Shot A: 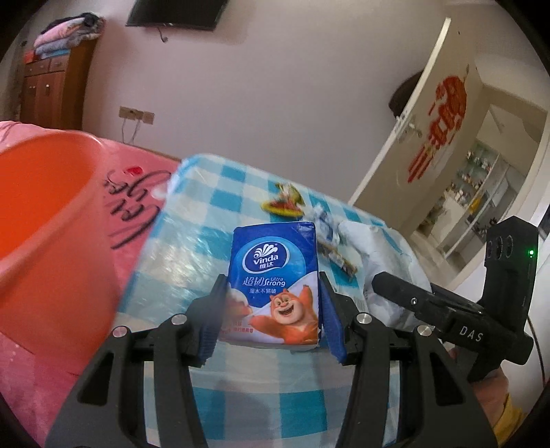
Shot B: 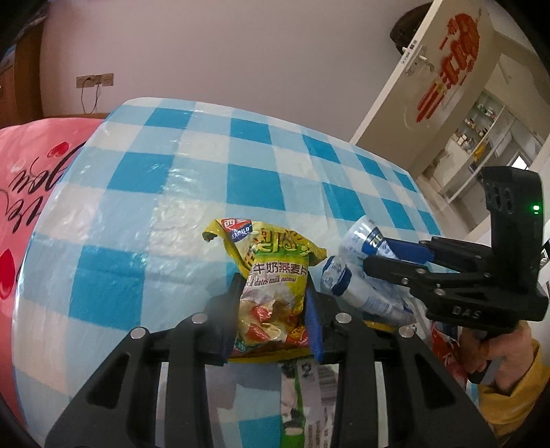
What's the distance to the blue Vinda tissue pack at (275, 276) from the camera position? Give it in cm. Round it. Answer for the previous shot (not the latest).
11 centimeters
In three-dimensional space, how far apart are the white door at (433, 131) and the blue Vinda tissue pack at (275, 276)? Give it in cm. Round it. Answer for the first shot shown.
153 centimeters
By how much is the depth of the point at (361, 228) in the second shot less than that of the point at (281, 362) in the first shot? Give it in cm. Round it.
3 centimeters
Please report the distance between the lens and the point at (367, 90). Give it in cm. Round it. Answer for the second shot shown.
107 centimeters
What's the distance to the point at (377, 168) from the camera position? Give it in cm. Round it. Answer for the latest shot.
35 centimeters
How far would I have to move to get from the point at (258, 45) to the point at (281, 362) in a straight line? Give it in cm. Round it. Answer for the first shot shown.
150 centimeters
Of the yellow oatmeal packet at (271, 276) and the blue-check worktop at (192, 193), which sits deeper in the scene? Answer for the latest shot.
the blue-check worktop
